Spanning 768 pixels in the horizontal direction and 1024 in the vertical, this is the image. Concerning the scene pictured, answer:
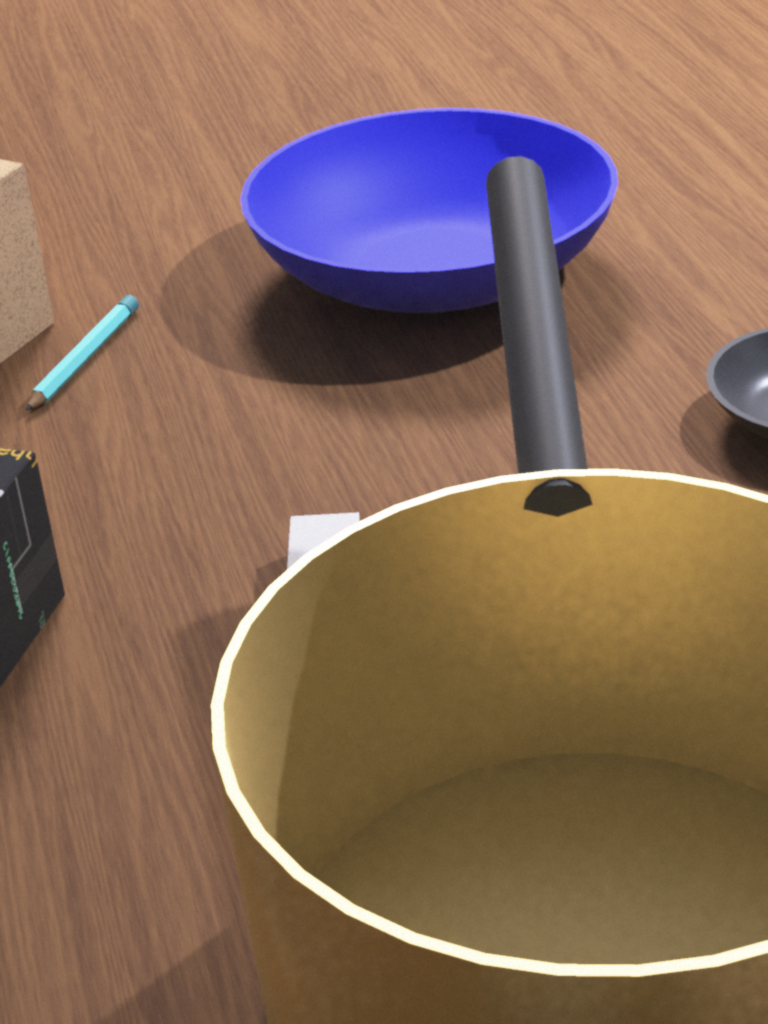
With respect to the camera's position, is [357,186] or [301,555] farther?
[357,186]

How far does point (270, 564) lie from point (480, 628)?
161 mm

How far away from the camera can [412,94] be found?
3.672ft

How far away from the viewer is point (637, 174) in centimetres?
100.7

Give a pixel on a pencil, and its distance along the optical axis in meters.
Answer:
(82, 352), 0.875 meters

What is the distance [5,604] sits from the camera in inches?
26.88

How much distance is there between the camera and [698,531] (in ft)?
1.873

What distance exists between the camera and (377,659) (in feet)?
1.913

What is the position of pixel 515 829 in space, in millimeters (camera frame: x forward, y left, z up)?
(604, -42, -102)

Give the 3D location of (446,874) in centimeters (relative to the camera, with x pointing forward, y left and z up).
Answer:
(59.0, -2.0, -11.4)

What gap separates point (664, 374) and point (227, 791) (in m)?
0.426

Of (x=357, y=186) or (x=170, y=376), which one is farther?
(x=357, y=186)

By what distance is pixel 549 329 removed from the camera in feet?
2.040

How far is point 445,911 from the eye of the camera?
1.893 ft

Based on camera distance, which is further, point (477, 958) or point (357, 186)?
point (357, 186)

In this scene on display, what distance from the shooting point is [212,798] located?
24.86 inches

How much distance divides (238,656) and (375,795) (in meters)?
0.115

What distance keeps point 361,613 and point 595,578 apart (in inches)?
3.04
